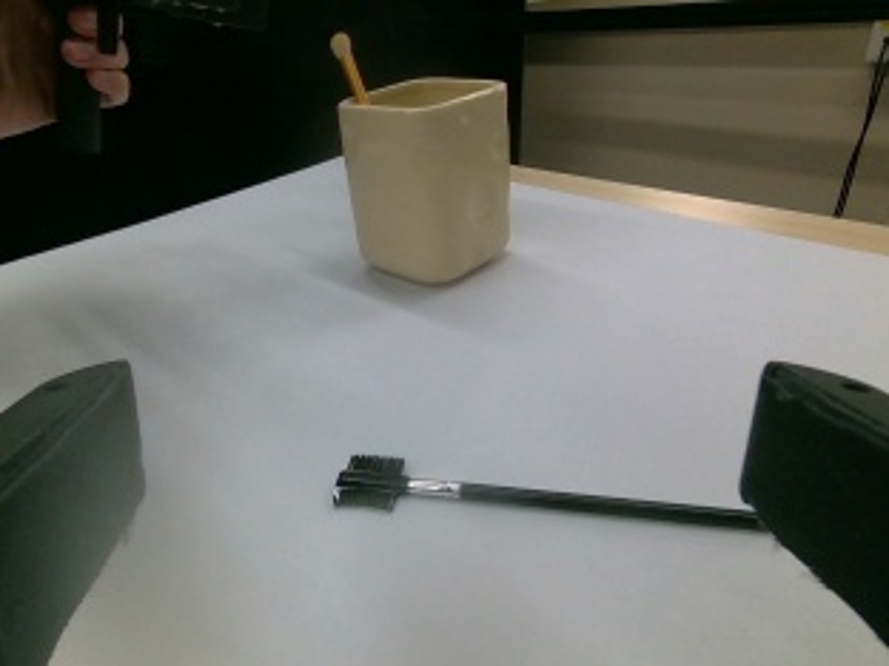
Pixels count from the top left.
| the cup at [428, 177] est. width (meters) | 0.098 |
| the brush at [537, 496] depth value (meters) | 0.226 |
